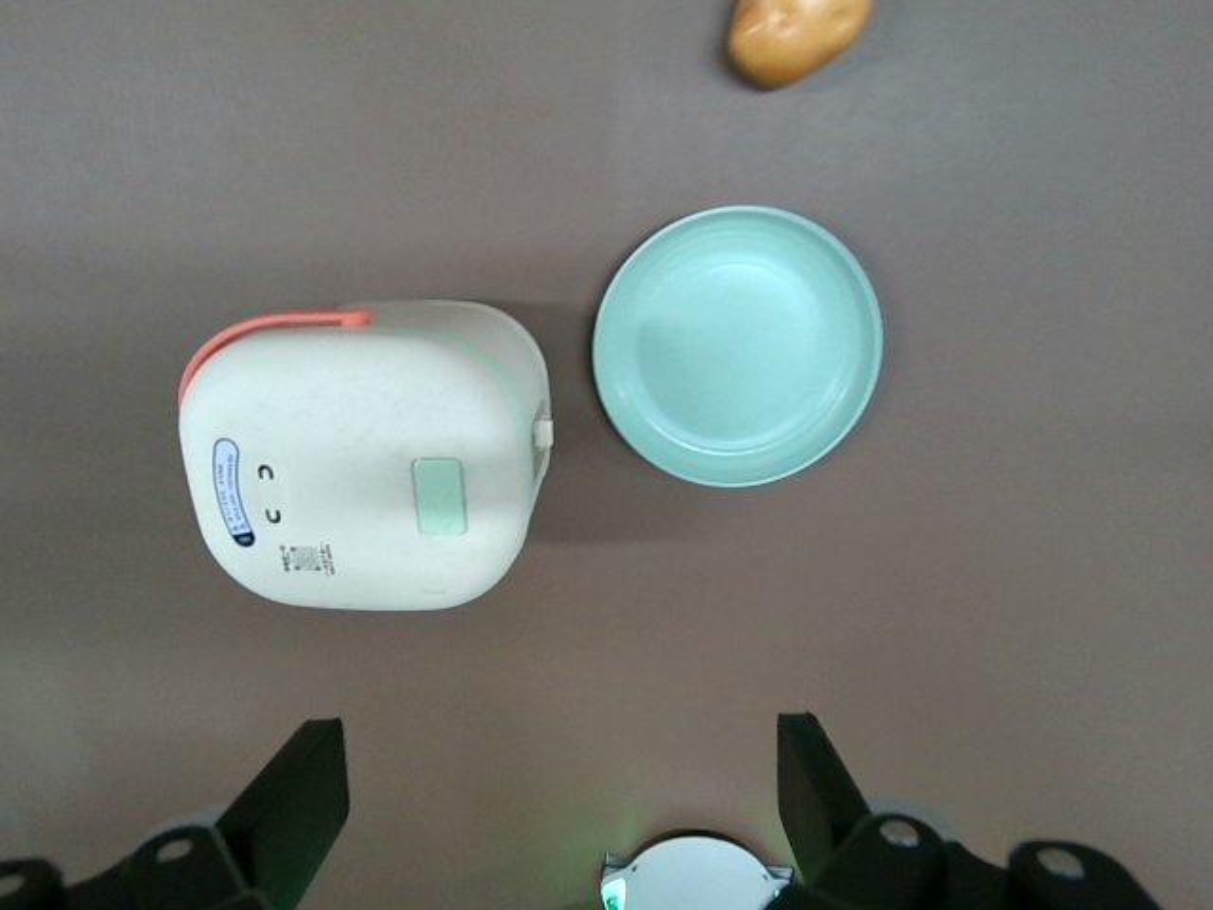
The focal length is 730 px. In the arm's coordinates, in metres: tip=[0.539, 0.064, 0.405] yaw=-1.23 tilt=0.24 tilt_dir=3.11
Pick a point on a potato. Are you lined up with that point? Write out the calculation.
Potato: at (781, 38)
Going straight down, the gripper lands at: (650, 339)
Offset right in the image ≈ 0.078 m
Offset up in the image ≈ 0.185 m
Image right, in the arm's axes = (cos(yaw), sin(yaw)) = (cos(-1.23), sin(-1.23)) = (0.334, -0.942)
Image up, in the arm's axes = (-sin(yaw), cos(yaw)) = (0.942, 0.334)
Move = offset right × image right + offset up × image up = 0.078 × (0.334, -0.942) + 0.185 × (0.942, 0.334) = (0.200, -0.012) m
New position = tip + move = (0.539, 0.064) + (0.200, -0.012) = (0.739, 0.052) m
Length of the move = √(0.200² + (-0.012)²) = 0.200 m
Lined up (within 0.02 m)? 0.200 ≥ 0.02, so no
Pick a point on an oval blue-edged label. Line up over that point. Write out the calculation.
Oval blue-edged label: at (224, 465)
Going straight down, the gripper lands at: (650, 339)
Offset right in the image ≈ -0.219 m
Offset up in the image ≈ -0.031 m
Image right, in the arm's axes = (cos(yaw), sin(yaw)) = (cos(-1.23), sin(-1.23)) = (0.334, -0.942)
Image up, in the arm's axes = (-sin(yaw), cos(yaw)) = (0.942, 0.334)
Move = offset right × image right + offset up × image up = -0.219 × (0.334, -0.942) + (-0.031) × (0.942, 0.334) = (-0.102, 0.196) m
New position = tip + move = (0.539, 0.064) + (-0.102, 0.196) = (0.437, 0.260) m
Length of the move = √((-0.102)² + 0.196²) = 0.221 m
Lined up already (within 0.02 m)? 0.221 ≥ 0.02, so no
